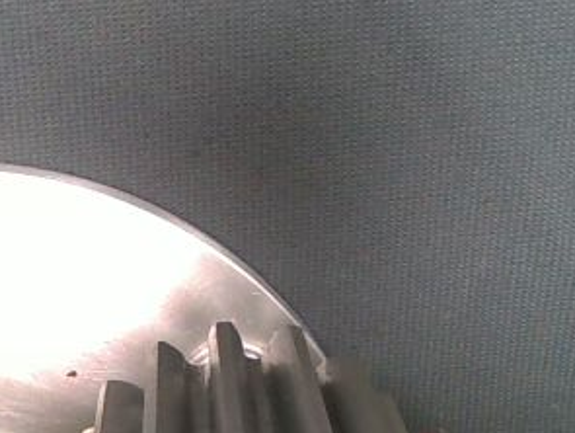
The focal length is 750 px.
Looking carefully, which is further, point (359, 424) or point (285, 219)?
point (285, 219)

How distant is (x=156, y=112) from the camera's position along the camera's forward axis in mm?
110

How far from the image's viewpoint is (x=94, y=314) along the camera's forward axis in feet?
0.358

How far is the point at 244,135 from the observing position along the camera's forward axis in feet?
0.369

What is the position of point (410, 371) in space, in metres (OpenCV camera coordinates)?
(0.020, 0.026, 0.125)

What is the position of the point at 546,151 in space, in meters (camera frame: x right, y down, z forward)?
(0.038, -0.009, 0.119)

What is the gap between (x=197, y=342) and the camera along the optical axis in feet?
0.369

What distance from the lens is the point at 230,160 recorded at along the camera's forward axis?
0.113 metres

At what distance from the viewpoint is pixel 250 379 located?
8.9 centimetres

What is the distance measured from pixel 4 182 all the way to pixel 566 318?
0.090 metres

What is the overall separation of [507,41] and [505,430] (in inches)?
2.49

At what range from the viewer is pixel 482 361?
0.126 metres

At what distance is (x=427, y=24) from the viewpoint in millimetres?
112

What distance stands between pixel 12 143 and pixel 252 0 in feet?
0.133

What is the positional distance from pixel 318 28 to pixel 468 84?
0.077 ft

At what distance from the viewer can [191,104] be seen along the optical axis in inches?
4.34

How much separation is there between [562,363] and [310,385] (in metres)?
0.062

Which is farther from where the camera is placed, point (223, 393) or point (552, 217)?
point (552, 217)

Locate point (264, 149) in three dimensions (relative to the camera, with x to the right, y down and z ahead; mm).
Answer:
(-4, -10, 113)
